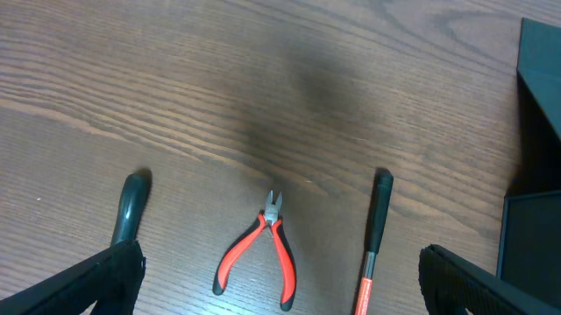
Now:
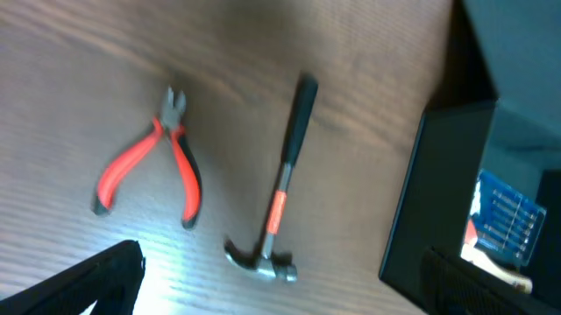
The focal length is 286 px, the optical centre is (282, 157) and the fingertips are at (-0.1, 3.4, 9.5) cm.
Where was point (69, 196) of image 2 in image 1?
[196, 277]
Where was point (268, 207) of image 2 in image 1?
[356, 293]
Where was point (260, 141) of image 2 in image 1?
[345, 230]
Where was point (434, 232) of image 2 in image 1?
out of view
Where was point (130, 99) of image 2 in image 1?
[242, 200]
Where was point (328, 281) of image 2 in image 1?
out of view
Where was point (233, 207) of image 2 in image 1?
[323, 292]
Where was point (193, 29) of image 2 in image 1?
[287, 141]
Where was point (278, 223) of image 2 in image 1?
[366, 309]
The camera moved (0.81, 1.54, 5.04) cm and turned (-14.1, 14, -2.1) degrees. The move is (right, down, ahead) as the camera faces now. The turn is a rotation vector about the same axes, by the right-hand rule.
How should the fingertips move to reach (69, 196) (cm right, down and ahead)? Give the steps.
Match in image 1: (196, 277)
Lens distortion: small
Without the rotation = (196, 277) rotated by (14.1, -14, 2.1) degrees = (118, 204)
Shift in x = 118 - 69 = 49 px
Pixels from centre = 118 - 282 = -164 px
Depth = (focal length × move right - pixels from centre × move ahead) / shift = (286 × 0.81 - (-164) × 5.04) / 49 = (231.66 - (-826.56)) / 49 = 1058.22 / 49 = 21.6 cm
Right of the camera ≈ -16.3 cm
Down from the camera ≈ 3.0 cm
Offset = (right, down, depth) - fingertips = (-16.3, 3.0, 21.6) - (-0.1, 3.4, 9.5) = (-16.2, -0.4, 12.1) cm
Between the fingers? no
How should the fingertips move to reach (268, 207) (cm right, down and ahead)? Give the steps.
Match in image 1: (356, 293)
Lens distortion: small
Without the rotation = (356, 293) rotated by (14.1, -14, 2.1) degrees = (278, 213)
Shift in x = 278 - 268 = 10 px
Pixels from centre = 278 - 282 = -4 px
Depth = (focal length × move right - pixels from centre × move ahead) / shift = (286 × 0.81 - (-4) × 5.04) / 10 = (231.66 - (-20.16)) / 10 = 251.82 / 10 = 25.2 cm
Right of the camera = (x - centre x) × depth / focal length = (268 - 282) × 25.2 / 286 = -1.2 cm
Down from the camera = (y - centre y) × depth / focal length = (207 - 157) × 25.2 / 286 = 4.4 cm
Offset = (right, down, depth) - fingertips = (-1.2, 4.4, 25.2) - (-0.1, 3.4, 9.5) = (-1.1, 1.0, 15.7) cm
Between the fingers? no
